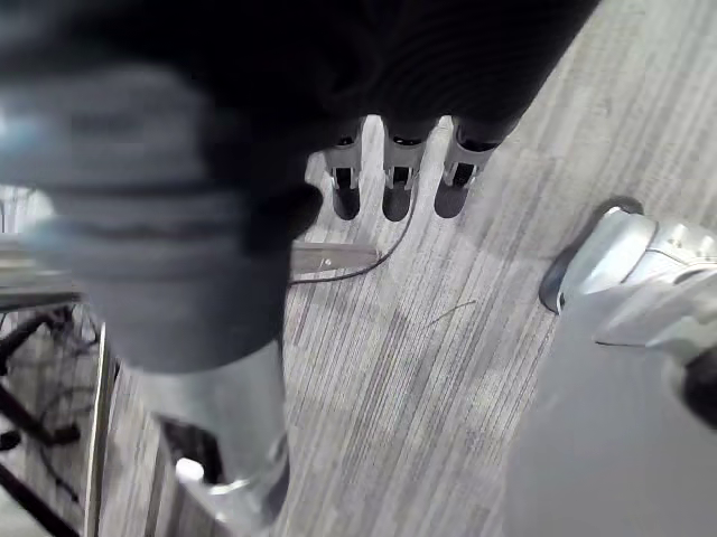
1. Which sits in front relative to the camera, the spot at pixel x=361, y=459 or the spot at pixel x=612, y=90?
spot at pixel x=612, y=90
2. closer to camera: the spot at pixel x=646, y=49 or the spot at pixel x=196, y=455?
spot at pixel x=196, y=455
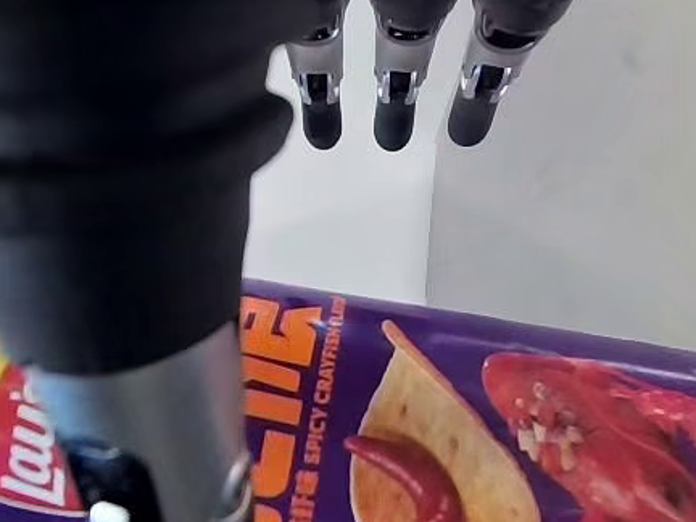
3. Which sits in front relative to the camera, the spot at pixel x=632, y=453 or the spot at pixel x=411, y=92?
spot at pixel x=632, y=453
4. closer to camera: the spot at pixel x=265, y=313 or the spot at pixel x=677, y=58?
spot at pixel x=265, y=313
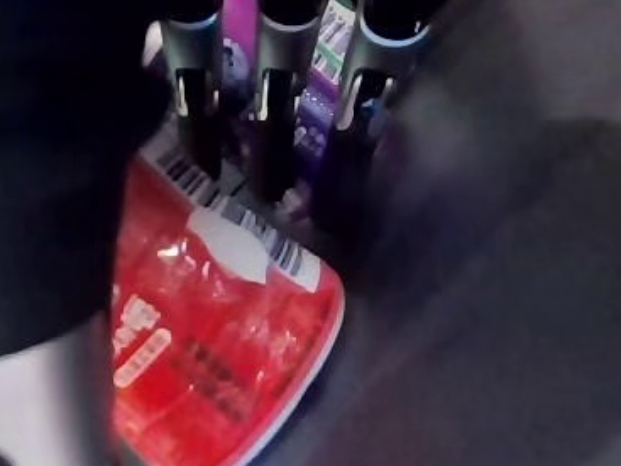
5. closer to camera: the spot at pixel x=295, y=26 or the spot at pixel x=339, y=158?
spot at pixel x=295, y=26
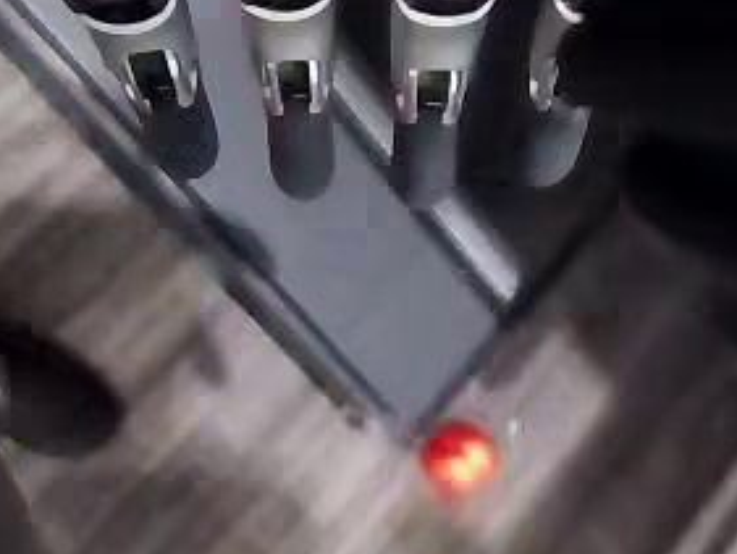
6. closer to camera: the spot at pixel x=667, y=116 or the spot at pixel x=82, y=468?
spot at pixel x=667, y=116
